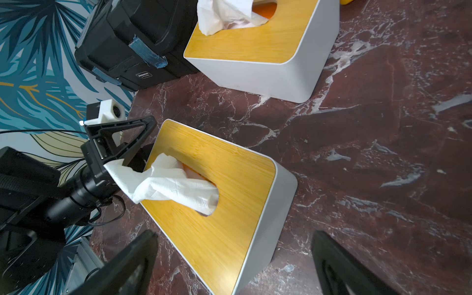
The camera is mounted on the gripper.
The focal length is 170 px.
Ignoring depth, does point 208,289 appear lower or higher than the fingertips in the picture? In the picture, point 208,289 appears lower than the fingertips.
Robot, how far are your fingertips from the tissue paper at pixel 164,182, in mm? Around 98mm, I'd say.
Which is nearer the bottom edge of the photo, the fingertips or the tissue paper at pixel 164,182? The fingertips are nearer the bottom of the photo than the tissue paper at pixel 164,182.
